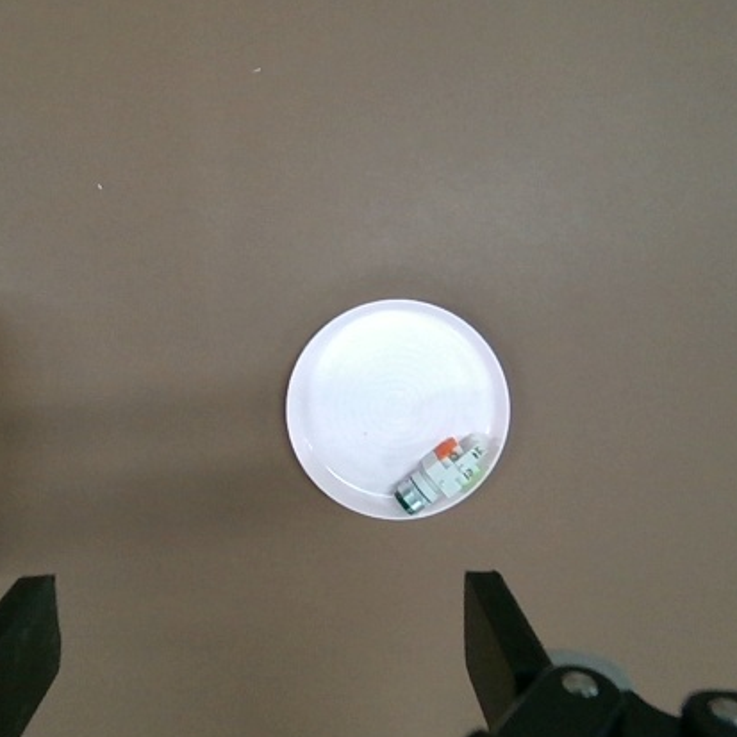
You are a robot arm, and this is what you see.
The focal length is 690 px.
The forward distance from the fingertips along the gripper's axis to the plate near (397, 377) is 419 mm.
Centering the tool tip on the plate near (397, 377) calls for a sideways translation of 90 mm right.
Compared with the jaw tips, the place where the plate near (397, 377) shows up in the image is higher.
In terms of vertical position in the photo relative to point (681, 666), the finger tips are further up.
